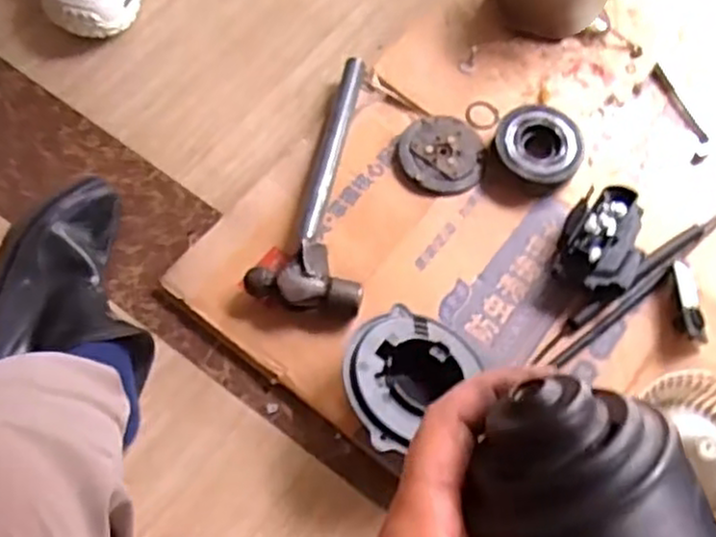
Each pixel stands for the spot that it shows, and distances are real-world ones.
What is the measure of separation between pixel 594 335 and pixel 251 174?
43.4 centimetres

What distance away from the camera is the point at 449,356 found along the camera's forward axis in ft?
2.44

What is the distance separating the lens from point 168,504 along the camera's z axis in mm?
730

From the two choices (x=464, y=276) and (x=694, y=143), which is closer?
(x=464, y=276)

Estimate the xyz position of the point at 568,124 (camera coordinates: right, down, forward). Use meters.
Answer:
(0.249, -0.171, 0.876)

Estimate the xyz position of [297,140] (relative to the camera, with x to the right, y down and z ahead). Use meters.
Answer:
(-0.073, -0.154, 0.908)

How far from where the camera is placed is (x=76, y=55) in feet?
3.21

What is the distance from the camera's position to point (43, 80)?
958mm

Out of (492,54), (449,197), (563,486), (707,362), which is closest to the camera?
(563,486)

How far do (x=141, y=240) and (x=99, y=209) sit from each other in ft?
0.20

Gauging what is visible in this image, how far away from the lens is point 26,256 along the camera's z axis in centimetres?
75.7

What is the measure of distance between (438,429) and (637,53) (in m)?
0.87

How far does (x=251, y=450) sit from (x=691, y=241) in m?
0.54

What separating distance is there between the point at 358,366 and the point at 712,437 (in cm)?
33.6

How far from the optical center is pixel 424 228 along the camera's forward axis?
33.17 inches

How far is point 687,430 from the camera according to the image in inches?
27.17

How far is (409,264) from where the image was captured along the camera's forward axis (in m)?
0.82

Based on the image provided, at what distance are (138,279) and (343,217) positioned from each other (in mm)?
235

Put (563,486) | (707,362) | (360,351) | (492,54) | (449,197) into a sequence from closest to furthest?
(563,486) → (360,351) → (707,362) → (449,197) → (492,54)

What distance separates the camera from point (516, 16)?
3.188 feet

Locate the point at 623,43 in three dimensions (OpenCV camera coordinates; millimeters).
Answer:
(351, -297, 974)

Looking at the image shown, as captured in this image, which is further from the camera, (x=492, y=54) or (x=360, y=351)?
(x=492, y=54)

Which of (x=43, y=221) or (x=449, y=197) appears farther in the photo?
(x=449, y=197)
